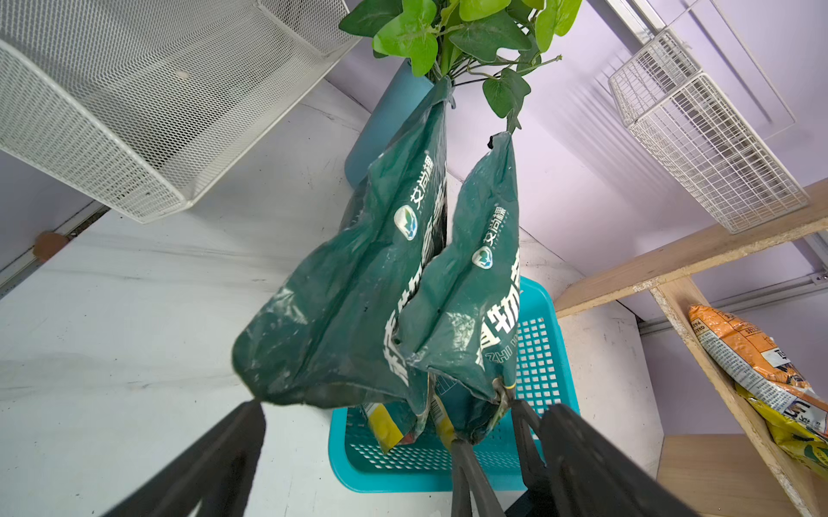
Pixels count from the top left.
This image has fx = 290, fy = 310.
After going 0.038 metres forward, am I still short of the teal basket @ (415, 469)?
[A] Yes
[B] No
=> A
